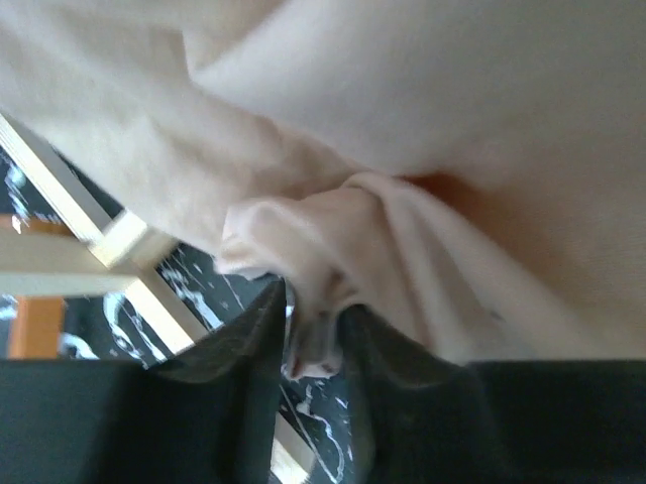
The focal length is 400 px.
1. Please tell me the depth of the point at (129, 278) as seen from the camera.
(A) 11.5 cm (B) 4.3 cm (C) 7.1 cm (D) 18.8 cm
D
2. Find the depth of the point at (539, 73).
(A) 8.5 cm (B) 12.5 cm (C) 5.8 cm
B
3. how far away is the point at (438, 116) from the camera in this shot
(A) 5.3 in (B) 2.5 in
A
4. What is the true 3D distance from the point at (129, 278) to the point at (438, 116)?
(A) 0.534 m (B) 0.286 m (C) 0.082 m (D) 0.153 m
D
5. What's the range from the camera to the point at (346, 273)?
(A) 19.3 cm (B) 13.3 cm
B
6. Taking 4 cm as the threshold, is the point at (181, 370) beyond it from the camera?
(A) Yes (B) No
A
